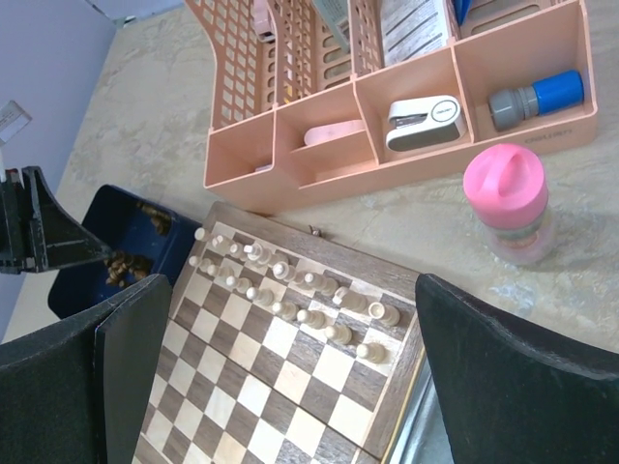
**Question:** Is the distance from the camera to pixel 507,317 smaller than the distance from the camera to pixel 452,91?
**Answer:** yes

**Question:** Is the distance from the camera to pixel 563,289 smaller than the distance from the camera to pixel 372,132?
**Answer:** yes

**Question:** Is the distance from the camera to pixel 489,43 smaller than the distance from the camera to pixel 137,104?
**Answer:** yes

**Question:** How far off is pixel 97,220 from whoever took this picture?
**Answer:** approx. 0.571 metres

